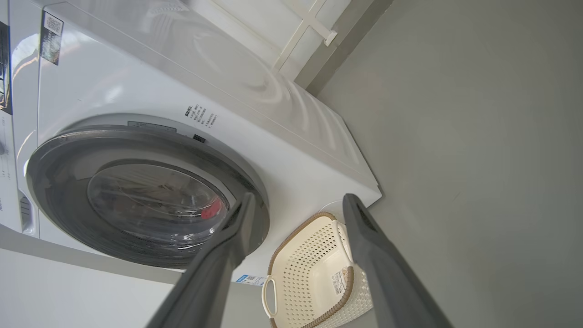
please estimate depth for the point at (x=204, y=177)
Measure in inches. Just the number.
15.6
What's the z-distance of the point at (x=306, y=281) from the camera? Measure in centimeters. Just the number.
63.9
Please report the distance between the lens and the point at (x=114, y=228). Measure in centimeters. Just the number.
52.9
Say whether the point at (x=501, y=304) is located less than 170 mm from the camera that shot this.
No
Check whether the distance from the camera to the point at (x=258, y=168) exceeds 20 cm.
Yes
